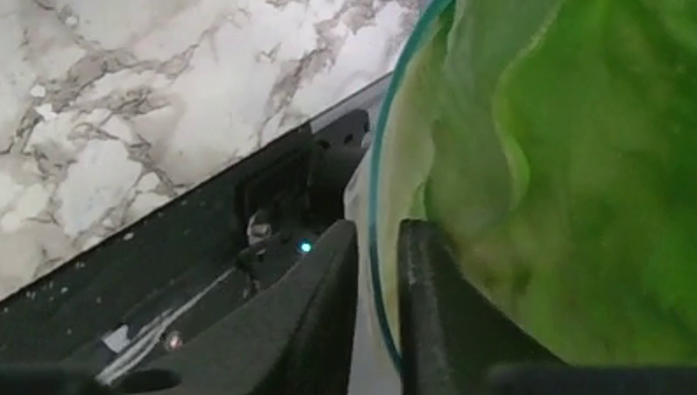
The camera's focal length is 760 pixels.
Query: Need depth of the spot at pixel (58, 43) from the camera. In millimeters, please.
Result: 357mm
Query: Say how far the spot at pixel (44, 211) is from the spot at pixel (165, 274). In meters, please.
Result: 0.099m
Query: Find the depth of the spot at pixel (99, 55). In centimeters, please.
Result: 38.1cm
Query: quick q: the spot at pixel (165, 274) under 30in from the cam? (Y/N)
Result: Y
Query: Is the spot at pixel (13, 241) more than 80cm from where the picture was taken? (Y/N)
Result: N
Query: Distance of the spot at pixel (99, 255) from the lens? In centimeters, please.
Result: 39.9cm
